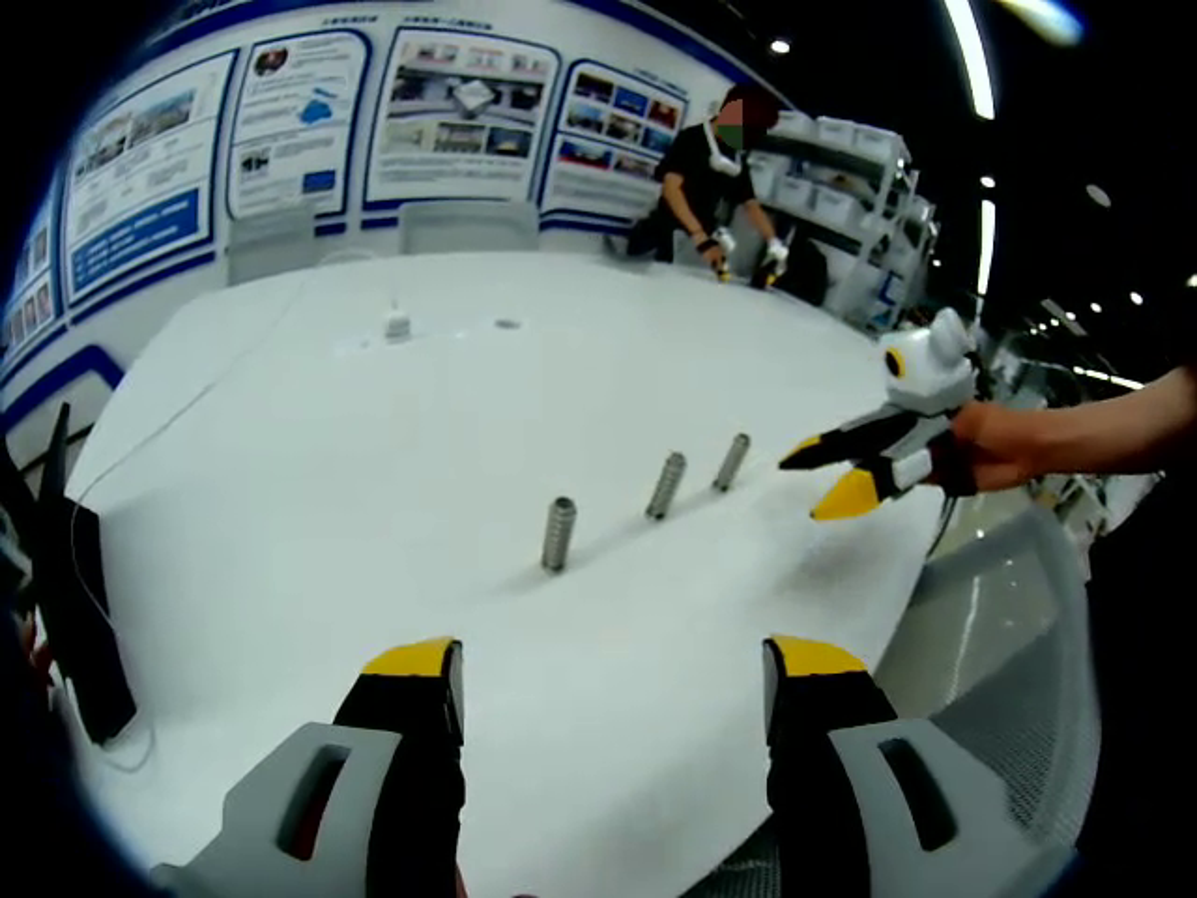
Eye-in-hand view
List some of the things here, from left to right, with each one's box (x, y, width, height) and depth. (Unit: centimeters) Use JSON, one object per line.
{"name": "gray mesh chair", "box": [398, 200, 141, 54], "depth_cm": 87.6}
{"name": "wall poster", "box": [542, 62, 146, 157], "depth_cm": 183.9}
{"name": "metal spring", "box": [542, 498, 36, 74], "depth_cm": 21.3}
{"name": "metal spring", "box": [645, 453, 41, 67], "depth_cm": 27.5}
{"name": "metal spring", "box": [713, 434, 37, 58], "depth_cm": 32.1}
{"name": "white storage bin", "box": [748, 152, 43, 50], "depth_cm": 206.6}
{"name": "white storage bin", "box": [774, 176, 41, 41], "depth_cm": 203.2}
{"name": "white storage bin", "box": [814, 187, 50, 45], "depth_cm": 184.4}

